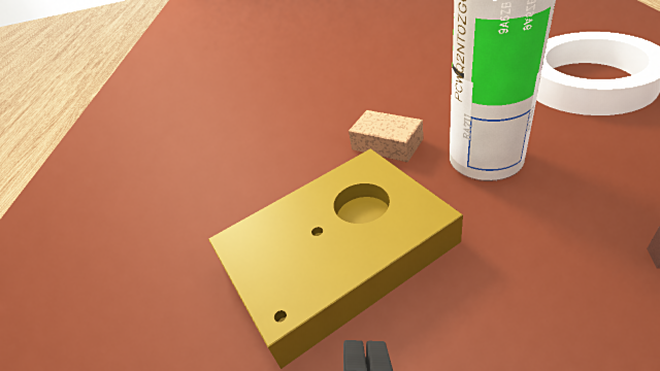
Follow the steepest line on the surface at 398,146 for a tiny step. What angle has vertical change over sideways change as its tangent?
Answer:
Around 89°
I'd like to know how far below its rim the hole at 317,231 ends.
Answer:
Around 0.006 metres
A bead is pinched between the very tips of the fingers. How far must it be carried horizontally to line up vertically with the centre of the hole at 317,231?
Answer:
Around 0.111 metres
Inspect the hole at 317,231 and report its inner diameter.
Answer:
Around 0.007 metres
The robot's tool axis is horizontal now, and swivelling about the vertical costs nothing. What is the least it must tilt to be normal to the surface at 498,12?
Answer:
Around 0°
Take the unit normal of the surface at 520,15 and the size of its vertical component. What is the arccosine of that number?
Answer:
Around 90°
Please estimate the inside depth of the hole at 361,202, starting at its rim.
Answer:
Around 0.013 metres
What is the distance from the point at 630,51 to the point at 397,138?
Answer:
Around 0.229 metres
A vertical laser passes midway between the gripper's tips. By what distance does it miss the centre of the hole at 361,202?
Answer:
Around 0.127 metres
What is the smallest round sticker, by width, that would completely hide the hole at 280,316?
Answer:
Around 0.007 metres
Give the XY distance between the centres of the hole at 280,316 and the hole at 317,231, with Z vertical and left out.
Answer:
Around 0.059 metres
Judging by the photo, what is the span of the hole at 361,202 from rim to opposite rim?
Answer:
Around 0.037 metres
